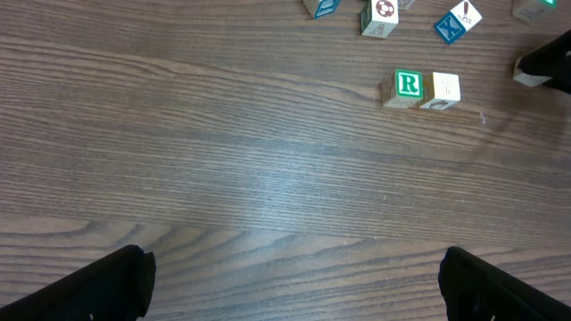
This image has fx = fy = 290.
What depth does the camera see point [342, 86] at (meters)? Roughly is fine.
0.32
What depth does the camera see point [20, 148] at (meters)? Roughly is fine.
0.25
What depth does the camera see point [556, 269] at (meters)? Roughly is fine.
0.32
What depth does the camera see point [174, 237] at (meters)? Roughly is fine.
0.26
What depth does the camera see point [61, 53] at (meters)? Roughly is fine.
0.27
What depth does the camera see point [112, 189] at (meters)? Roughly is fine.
0.26
